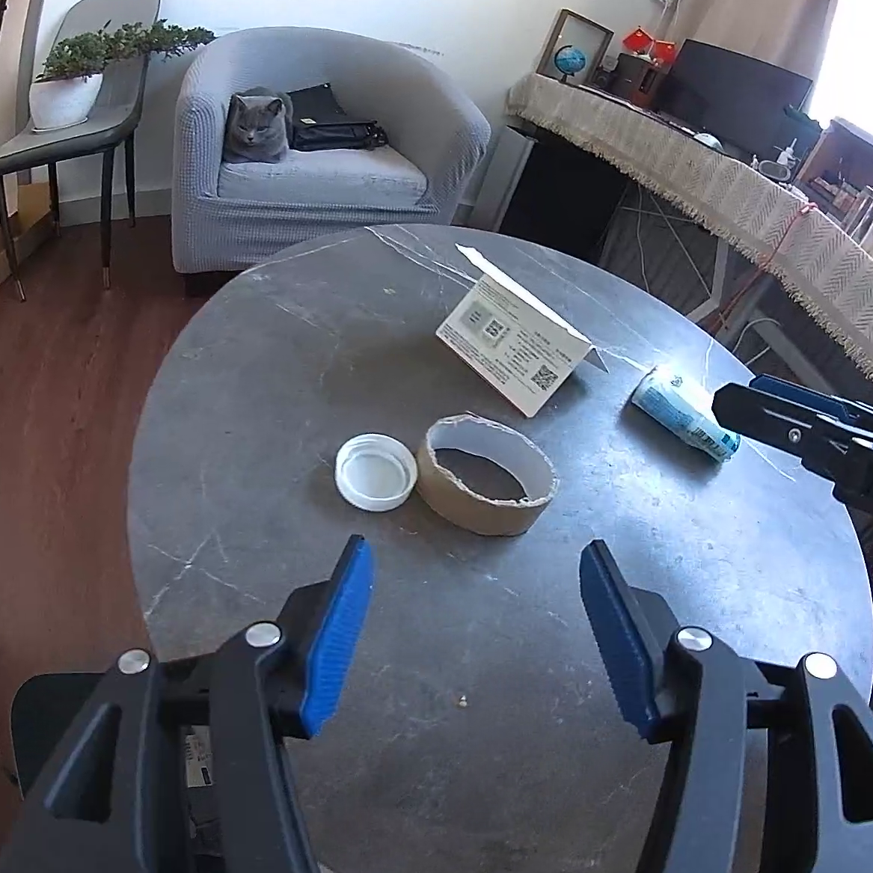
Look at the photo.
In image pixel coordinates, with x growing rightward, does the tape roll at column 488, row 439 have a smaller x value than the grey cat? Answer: no
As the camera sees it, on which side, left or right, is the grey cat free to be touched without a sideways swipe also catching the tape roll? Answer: left
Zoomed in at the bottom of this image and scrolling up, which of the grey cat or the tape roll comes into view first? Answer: the tape roll
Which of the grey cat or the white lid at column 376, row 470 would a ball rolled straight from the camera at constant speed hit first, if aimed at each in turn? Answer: the white lid
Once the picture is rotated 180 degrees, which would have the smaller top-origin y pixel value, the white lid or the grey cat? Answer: the white lid
